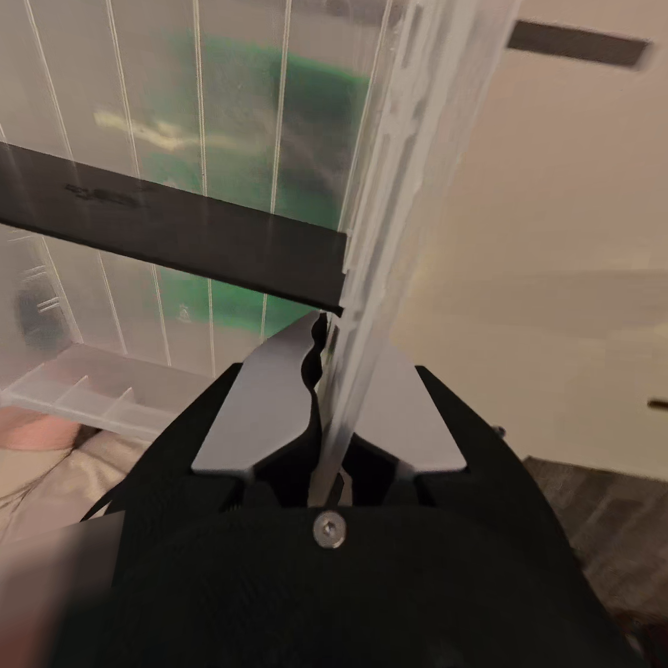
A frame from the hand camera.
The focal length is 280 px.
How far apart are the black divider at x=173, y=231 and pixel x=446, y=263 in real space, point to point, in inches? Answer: about 14.8 in
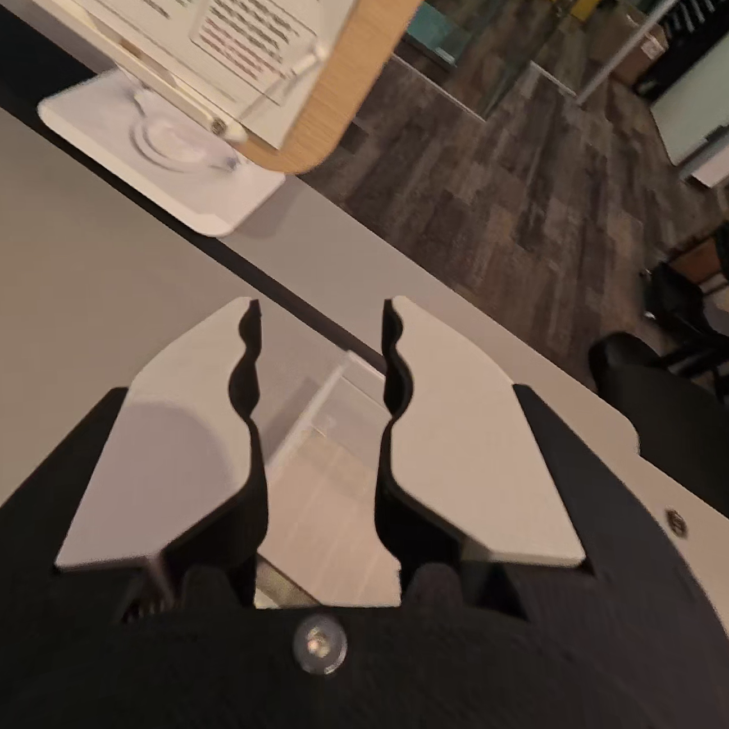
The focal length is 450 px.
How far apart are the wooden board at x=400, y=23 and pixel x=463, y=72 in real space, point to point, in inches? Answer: about 114.7 in
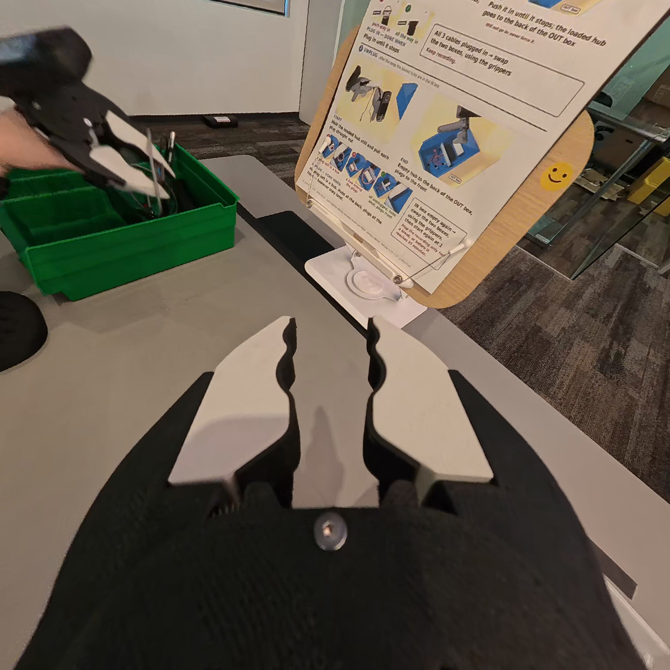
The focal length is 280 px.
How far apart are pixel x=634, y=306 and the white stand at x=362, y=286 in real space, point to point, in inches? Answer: about 111.5 in
